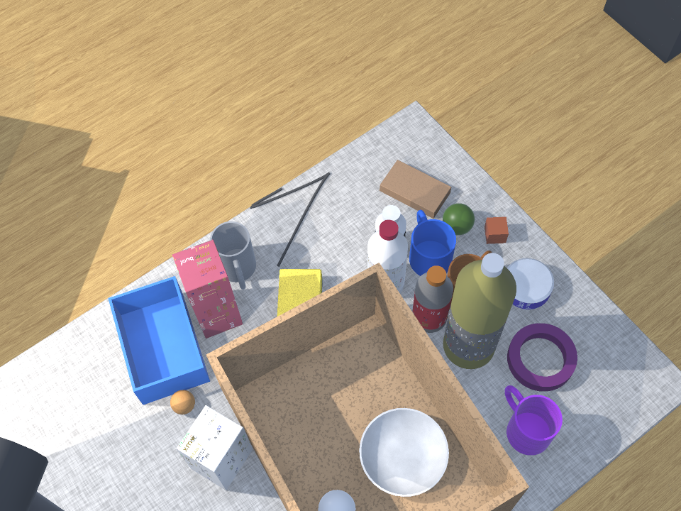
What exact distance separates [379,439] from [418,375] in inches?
4.80

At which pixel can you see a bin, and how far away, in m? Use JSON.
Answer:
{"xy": [158, 341], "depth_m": 1.515}

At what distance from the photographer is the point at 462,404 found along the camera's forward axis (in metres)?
1.290

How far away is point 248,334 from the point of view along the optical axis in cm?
133.7

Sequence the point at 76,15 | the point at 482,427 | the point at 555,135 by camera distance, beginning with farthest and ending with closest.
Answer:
the point at 76,15 → the point at 555,135 → the point at 482,427

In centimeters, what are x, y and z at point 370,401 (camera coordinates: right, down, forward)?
(4.9, 23.9, 145.9)

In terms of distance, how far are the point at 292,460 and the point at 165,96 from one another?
5.237 feet

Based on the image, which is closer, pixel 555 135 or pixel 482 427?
pixel 482 427

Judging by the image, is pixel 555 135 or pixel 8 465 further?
pixel 555 135

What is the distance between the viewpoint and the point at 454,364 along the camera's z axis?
148.7cm

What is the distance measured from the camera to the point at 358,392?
57.71 inches

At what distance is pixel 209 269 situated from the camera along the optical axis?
1.363 m

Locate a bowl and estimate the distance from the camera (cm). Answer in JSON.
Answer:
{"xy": [403, 452], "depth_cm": 141.6}

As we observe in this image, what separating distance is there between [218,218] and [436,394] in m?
1.262

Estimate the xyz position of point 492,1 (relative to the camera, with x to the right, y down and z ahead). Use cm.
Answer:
(48.7, -81.4, 285.4)

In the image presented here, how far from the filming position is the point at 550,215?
2.498 metres

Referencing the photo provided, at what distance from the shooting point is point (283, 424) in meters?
1.444

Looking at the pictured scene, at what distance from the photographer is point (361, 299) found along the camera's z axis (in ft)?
4.727

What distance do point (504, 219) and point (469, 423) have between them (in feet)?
1.374
